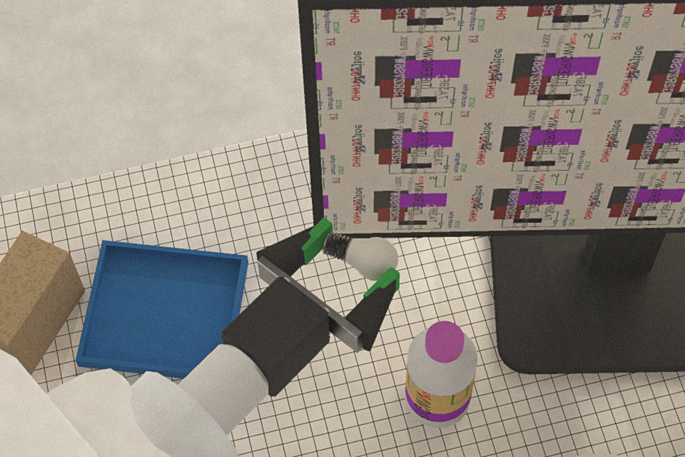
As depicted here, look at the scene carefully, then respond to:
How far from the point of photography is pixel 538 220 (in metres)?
1.160

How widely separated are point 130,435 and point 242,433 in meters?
0.378

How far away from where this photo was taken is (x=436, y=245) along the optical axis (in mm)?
1298

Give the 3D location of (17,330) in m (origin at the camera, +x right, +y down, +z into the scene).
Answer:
(-0.264, 0.083, 1.181)

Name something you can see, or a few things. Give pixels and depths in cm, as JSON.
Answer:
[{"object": "box", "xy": [35, 297], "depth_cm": 119.4}, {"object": "tray", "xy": [159, 308], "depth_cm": 127.1}]

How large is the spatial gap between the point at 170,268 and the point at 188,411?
0.437 meters

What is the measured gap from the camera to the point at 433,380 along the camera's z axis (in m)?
1.137

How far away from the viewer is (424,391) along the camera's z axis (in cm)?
115.4

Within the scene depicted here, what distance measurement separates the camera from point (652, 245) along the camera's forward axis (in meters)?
1.225

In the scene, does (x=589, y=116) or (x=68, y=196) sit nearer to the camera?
(x=589, y=116)

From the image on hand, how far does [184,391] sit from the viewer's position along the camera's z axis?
2.848 ft

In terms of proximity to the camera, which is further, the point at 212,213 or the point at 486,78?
the point at 212,213

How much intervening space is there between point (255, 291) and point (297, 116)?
1.047m

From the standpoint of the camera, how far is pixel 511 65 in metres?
0.961

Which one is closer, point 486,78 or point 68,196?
point 486,78

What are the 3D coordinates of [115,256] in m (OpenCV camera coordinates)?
(-0.202, 0.025, 1.294)

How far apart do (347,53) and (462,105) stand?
102 mm

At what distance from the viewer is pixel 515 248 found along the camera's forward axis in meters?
1.284
